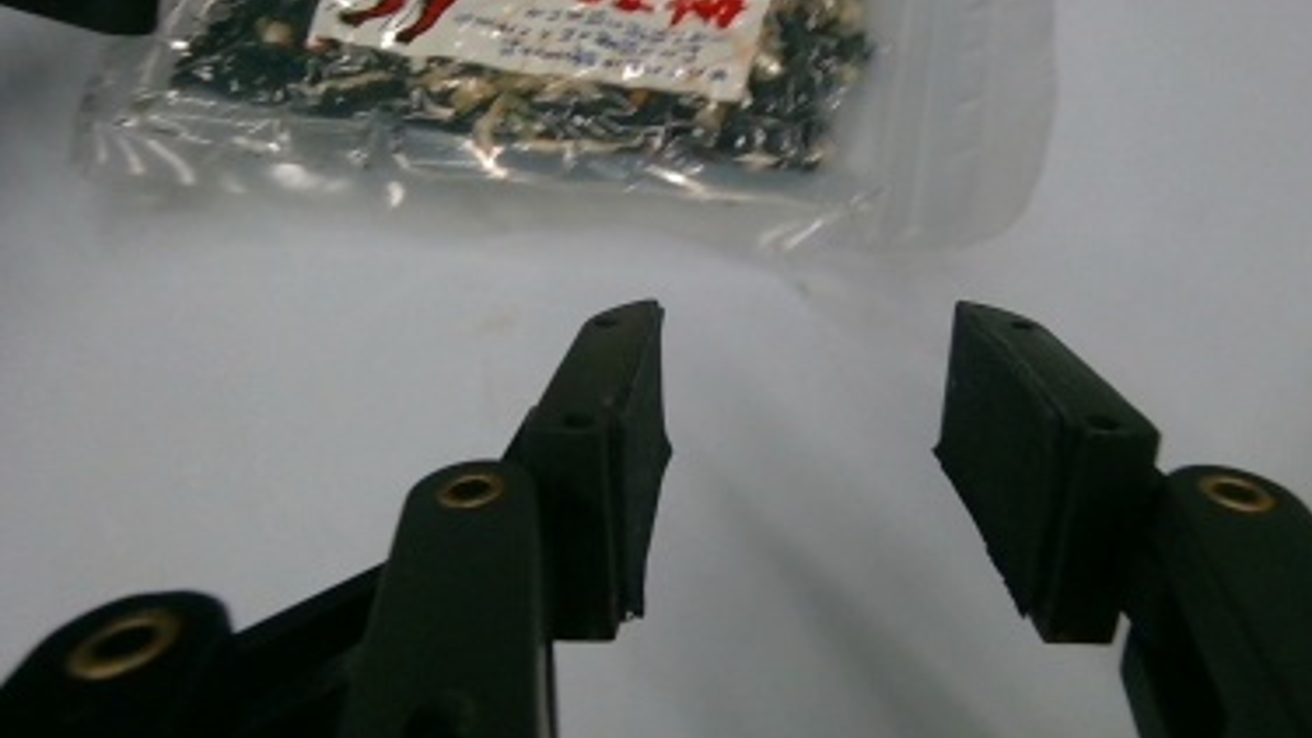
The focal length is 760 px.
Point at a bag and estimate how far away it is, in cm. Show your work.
Position in the image: (579, 61)
Endpoints: (96, 82), (1047, 82)
Span in the image = 1047 - 96 = 951 px
Actual span: about 25.2 cm
Distance = focal length * actual span / span in the image = 760 * 25.2 / 951 = 20.1 cm
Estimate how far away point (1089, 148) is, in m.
0.194
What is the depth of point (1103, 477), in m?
0.072
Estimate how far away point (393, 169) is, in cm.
21.4
